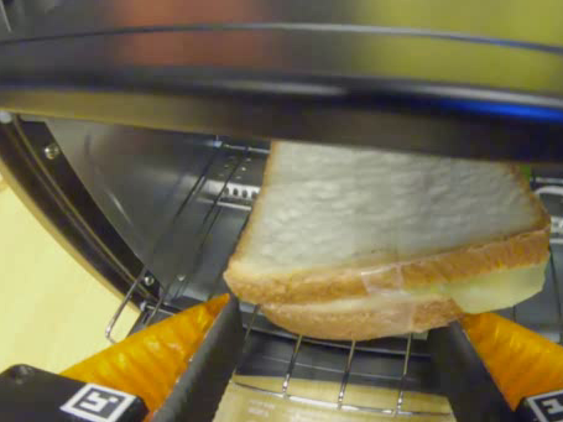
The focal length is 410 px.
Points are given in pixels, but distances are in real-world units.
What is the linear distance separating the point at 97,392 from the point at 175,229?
0.142 m

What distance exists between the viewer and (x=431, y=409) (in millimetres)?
190

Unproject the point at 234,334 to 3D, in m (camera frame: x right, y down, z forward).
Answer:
(-0.019, 0.055, 0.150)

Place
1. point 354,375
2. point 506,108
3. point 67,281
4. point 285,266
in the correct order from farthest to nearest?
1. point 67,281
2. point 354,375
3. point 285,266
4. point 506,108

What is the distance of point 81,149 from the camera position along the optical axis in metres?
0.137

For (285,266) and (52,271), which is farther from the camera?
(52,271)

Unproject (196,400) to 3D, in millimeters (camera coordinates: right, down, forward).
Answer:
(-27, 65, 107)

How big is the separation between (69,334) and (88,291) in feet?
0.141

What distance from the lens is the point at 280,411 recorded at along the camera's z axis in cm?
20.6

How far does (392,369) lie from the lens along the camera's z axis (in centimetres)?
20.7

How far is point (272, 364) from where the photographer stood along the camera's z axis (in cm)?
22.1

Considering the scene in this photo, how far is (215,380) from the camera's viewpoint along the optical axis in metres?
0.126

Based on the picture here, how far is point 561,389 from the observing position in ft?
0.252

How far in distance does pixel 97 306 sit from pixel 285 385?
0.500 ft

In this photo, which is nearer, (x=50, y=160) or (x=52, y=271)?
(x=50, y=160)

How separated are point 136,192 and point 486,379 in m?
0.162

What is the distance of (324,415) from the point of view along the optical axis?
0.657ft

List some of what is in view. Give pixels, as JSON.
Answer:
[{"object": "sandwich", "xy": [394, 238]}, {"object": "toaster oven", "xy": [406, 9]}, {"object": "wire rack", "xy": [295, 361]}]
